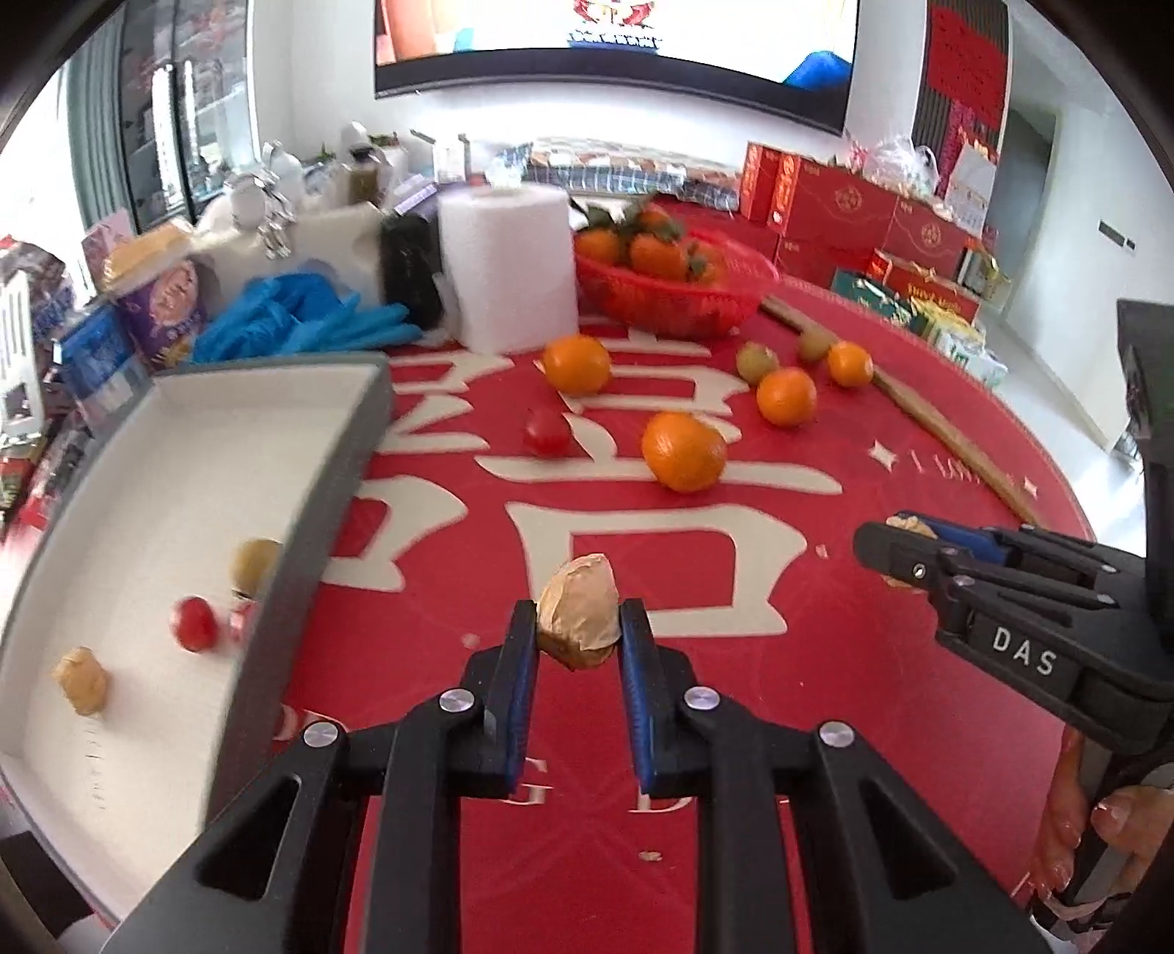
Q1. Roughly how far is the white paper roll @ (x=507, y=253) from the cherry tomato @ (x=548, y=432) in the actual scene?
A1. 11.5 centimetres.

Q2. Could you estimate how far the cherry tomato @ (x=548, y=432) is from the camera?
A2. 20.2 centimetres.

Q3. How much is the width of the cherry tomato @ (x=548, y=432)?
A3. 2.1 centimetres.

